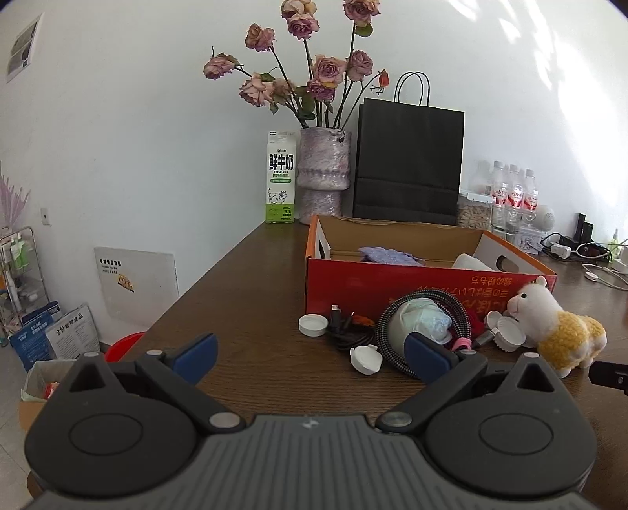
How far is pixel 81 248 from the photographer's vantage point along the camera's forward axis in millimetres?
974

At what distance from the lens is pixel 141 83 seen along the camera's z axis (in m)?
0.721

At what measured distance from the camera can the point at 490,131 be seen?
667 millimetres

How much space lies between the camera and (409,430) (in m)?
0.056

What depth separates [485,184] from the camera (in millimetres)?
711

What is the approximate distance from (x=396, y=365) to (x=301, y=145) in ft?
1.895

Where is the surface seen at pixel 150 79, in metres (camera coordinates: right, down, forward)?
(-0.528, -0.600, 0.716)

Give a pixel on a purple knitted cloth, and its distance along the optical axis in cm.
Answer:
(387,255), 40.6 cm

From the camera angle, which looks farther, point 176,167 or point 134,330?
point 134,330

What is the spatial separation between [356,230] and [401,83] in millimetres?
480

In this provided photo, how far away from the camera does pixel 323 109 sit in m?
0.613

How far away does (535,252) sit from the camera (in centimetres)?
62.5

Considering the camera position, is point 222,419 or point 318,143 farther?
point 318,143

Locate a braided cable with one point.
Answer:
(383, 325)

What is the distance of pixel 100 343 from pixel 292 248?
1248 millimetres

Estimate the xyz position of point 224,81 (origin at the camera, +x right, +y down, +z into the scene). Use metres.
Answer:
(-0.253, -0.528, 0.710)

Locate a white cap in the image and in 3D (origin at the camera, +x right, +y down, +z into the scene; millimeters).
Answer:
(313, 325), at (2, 63, 292)

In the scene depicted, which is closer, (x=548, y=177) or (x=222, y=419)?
(x=222, y=419)

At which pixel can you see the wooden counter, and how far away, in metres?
[251,306], 0.340 metres

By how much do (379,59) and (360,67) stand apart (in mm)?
206

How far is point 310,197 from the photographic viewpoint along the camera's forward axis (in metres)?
0.704
